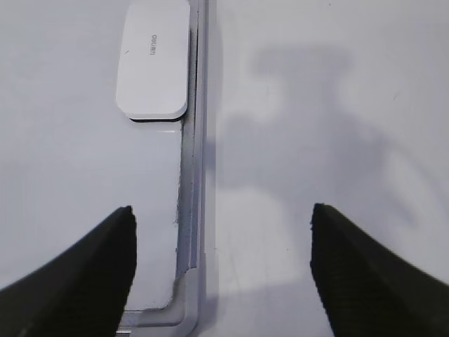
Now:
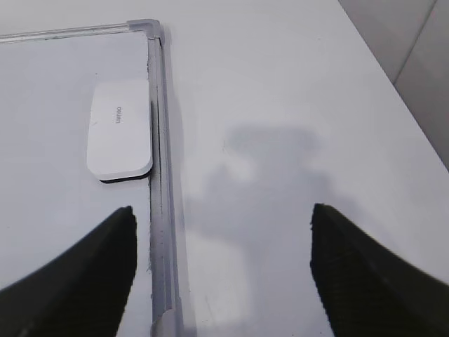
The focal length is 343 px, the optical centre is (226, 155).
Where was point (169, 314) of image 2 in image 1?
[192, 273]
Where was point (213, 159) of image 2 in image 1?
[254, 107]
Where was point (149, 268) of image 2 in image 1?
[175, 221]
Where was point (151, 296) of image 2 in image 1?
[175, 250]
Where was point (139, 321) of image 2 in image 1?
[162, 274]
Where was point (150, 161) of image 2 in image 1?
[184, 106]
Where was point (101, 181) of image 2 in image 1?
[131, 120]
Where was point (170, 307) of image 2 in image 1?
[194, 266]
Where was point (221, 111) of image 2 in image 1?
[269, 49]
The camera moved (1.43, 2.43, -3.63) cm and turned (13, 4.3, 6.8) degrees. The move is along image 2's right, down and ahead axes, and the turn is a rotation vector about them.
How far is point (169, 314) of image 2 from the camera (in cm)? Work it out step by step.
Match in image 1: (192, 273)
Lens distortion: small
Without the rotation = (192, 273) rotated by (-13, -4.3, -6.8) degrees = (181, 376)
Disparity in y = 376 - 314 = 62 px
Pixels from centre = 376 - 155 = 221 px
Depth = (focal length * move down - pixels from centre * move ahead) / disparity = (343 * 2.43 - 221 * (-3.63)) / 62 = (833.49 - (-802.23)) / 62 = 1635.72 / 62 = 26.4 cm
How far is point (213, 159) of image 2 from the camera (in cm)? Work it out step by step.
Match in image 1: (254, 107)
Lens distortion: small
Without the rotation = (254, 107) rotated by (-13, -4.3, -6.8) degrees = (227, 184)
Disparity in y = 184 - 159 = 25 px
Pixels from centre = 184 - 155 = 29 px
Depth = (focal length * move down - pixels from centre * move ahead) / disparity = (343 * 2.43 - 29 * (-3.63)) / 25 = (833.49 - (-105.27)) / 25 = 938.76 / 25 = 37.6 cm
